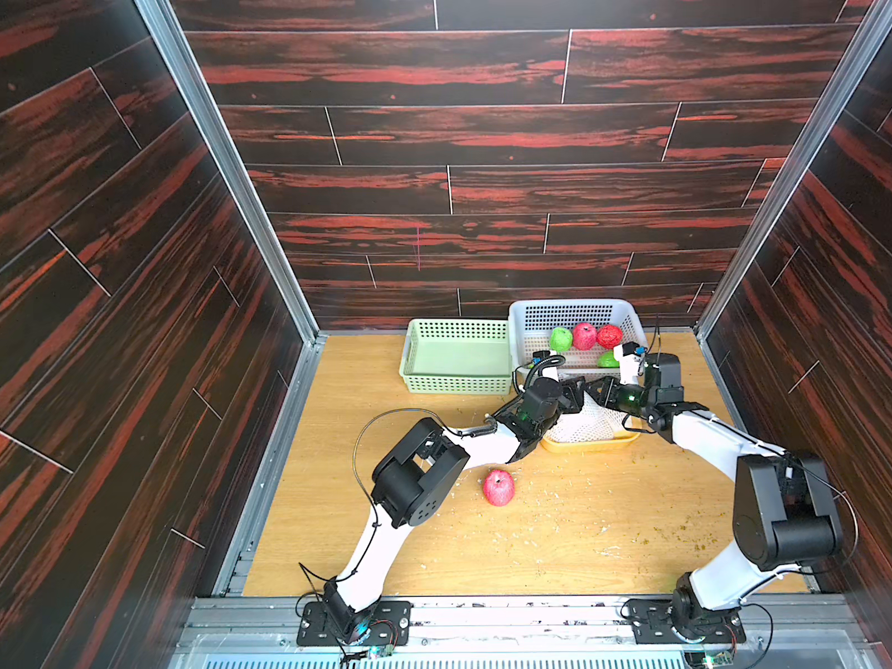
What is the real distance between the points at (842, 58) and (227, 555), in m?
1.54
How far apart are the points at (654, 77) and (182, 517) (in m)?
1.17
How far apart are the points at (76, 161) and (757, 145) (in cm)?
117.6
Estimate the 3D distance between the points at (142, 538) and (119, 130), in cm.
63.5
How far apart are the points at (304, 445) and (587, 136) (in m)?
0.94
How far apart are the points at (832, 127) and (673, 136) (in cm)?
30.0
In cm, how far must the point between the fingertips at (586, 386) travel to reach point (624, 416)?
12.9
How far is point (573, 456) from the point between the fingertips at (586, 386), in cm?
17.3
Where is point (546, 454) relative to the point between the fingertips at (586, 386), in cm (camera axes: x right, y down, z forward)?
-8.7, 16.3, 3.1
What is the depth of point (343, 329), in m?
1.25
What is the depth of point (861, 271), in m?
0.72
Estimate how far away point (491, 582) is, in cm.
80.2
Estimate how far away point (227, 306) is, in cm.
87.7
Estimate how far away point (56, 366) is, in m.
0.53
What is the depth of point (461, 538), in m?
0.86
